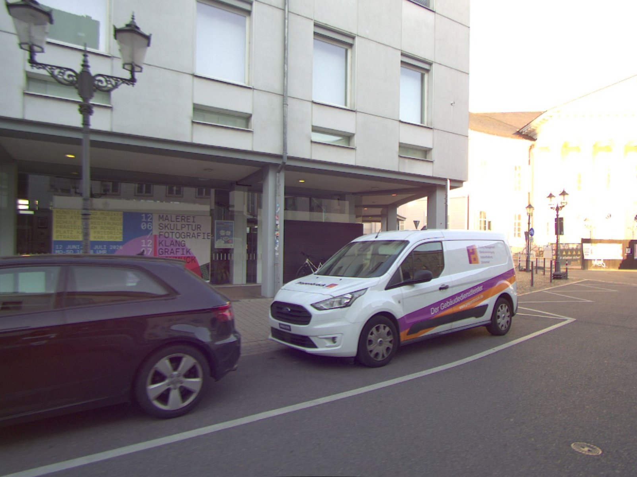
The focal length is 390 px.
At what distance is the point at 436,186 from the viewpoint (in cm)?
1387

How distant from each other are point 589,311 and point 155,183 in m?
13.8

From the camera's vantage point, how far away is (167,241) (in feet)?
38.8

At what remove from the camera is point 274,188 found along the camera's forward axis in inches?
416

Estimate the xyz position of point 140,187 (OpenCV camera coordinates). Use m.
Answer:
(-6.85, -1.89, 15.17)

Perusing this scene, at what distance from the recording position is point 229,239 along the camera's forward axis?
42.9ft

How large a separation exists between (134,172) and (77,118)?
756 cm

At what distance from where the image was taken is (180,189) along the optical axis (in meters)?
15.9

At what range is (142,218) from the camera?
1155 centimetres

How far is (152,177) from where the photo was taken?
12907mm

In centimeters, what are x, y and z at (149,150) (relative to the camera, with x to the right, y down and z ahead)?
(-408, -204, 954)

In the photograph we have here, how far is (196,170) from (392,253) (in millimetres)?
8139

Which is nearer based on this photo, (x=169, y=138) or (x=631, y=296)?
(x=169, y=138)

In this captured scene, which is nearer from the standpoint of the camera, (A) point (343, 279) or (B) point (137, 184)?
(A) point (343, 279)

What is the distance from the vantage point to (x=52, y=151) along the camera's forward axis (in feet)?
31.5

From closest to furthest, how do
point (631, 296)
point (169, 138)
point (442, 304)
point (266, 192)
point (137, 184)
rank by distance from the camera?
point (442, 304)
point (169, 138)
point (266, 192)
point (631, 296)
point (137, 184)

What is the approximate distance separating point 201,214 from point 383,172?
5.89 m

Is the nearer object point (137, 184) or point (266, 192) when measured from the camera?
point (266, 192)

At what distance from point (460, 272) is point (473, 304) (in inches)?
24.3

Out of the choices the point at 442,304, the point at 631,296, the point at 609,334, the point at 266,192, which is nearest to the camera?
the point at 442,304

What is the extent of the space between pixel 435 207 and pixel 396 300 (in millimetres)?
9380

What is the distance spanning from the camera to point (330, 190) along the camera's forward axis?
1554 centimetres

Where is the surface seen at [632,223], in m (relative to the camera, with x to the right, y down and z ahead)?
(34.44, -1.55, 42.74)
